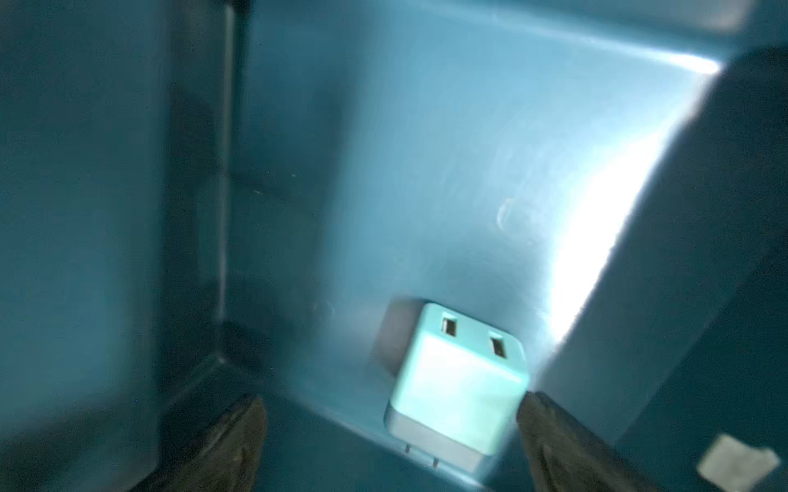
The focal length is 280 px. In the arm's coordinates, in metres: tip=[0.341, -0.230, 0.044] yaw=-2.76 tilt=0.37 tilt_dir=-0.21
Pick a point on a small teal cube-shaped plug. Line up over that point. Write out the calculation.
Small teal cube-shaped plug: pixel (458, 380)
Going straight down, the gripper lands at: (395, 395)
Offset right in the image ~ 0.022 m
Offset up in the image ~ 0.011 m
Image right, in the arm's axes = (cos(yaw), sin(yaw)) = (cos(-2.76), sin(-2.76)) = (-0.928, -0.372)
Image up, in the arm's axes = (-sin(yaw), cos(yaw)) = (0.372, -0.928)
Move = offset right * image right + offset up * image up = 0.022 * (-0.928, -0.372) + 0.011 * (0.372, -0.928) = (-0.016, -0.018) m
Target = tip + move = (0.341, -0.230) + (-0.016, -0.018) = (0.325, -0.248) m
Distance to move = sqrt((-0.016)**2 + (-0.018)**2) = 0.024 m
Lined up before the move (within 0.02 m)? 0.024 >= 0.02, so no
